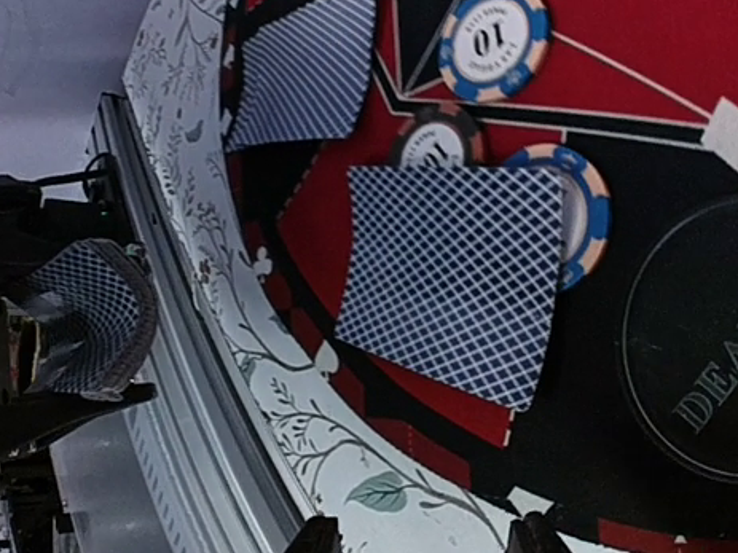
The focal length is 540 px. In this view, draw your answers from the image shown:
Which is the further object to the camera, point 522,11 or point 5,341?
point 5,341

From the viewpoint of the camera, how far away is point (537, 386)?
0.14 meters

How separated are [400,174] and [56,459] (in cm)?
78.7

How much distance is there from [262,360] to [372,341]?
3.32 inches

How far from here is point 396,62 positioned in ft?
0.60

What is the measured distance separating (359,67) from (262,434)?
0.554 feet

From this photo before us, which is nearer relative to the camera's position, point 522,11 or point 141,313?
point 522,11

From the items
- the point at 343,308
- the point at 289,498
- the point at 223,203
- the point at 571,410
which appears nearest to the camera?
the point at 571,410

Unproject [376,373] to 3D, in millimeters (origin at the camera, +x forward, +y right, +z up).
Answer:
(180, 2, -32)

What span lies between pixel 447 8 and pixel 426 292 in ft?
0.31

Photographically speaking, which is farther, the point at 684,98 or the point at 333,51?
the point at 333,51

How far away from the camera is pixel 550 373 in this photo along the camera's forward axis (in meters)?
0.13

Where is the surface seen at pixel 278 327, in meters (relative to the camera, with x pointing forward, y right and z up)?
(0.233, -0.039, -0.022)

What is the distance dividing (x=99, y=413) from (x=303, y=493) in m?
0.09

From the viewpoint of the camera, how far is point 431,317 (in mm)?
160

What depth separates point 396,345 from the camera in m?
0.17

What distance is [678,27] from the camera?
0.354ft

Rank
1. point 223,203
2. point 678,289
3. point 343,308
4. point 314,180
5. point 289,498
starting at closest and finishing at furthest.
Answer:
1. point 678,289
2. point 343,308
3. point 314,180
4. point 289,498
5. point 223,203

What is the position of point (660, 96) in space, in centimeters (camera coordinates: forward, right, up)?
(11.3, 7.0, 4.3)

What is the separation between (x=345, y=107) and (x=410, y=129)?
37mm

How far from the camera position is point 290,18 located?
8.81 inches

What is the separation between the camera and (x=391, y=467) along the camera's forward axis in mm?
179

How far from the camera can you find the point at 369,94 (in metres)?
0.19
